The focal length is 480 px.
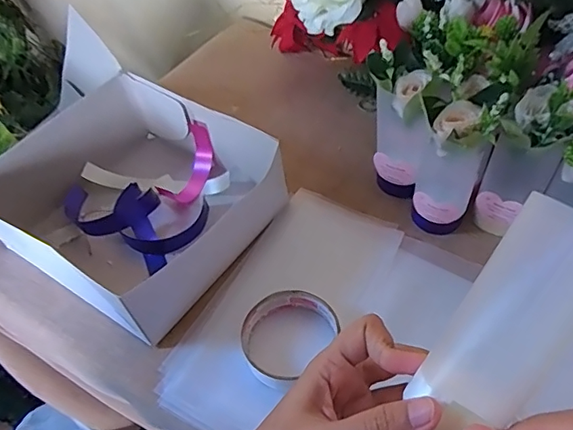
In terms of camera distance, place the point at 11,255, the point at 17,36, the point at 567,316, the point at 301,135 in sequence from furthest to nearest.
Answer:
the point at 17,36 → the point at 301,135 → the point at 11,255 → the point at 567,316

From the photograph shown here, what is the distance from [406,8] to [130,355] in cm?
39.5

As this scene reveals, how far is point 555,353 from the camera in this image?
19.4 centimetres

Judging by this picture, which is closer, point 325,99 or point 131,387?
point 131,387

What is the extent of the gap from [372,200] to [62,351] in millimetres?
329

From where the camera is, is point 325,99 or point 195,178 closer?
point 195,178

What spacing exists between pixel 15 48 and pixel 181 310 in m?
1.105

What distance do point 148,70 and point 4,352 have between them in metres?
0.531

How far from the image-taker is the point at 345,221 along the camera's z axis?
0.483 metres

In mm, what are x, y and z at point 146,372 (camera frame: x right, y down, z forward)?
(-116, 132, 396)

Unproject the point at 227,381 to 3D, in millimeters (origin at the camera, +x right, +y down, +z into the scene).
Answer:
(-48, 138, 384)

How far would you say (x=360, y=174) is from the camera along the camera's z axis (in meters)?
0.534

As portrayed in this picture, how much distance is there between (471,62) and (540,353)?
0.988ft

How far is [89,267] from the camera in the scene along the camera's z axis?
1.575ft

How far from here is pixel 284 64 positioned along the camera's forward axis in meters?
0.662

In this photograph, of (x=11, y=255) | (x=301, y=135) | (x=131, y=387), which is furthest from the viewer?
(x=301, y=135)

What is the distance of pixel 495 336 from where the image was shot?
0.197 metres

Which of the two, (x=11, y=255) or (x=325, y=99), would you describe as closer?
(x=11, y=255)

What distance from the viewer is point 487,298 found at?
0.204 metres

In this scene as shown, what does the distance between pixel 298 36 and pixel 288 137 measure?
5.04 inches

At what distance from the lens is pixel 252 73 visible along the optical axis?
651 millimetres

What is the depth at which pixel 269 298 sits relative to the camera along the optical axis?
410mm

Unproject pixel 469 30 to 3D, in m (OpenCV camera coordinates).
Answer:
(0.154, -0.150, 0.416)
